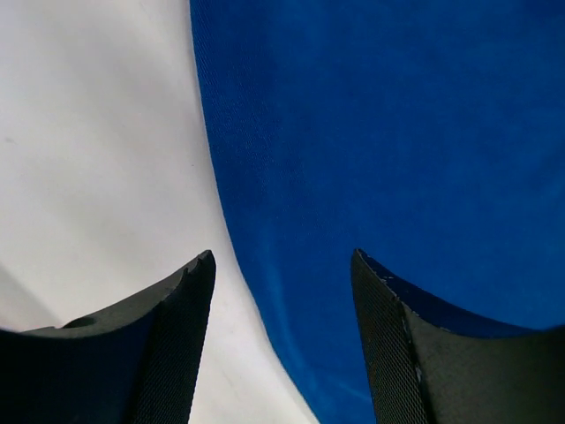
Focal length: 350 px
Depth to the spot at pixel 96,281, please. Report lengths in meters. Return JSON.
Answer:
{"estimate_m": 0.240}
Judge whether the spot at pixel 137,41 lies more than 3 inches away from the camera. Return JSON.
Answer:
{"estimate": true}
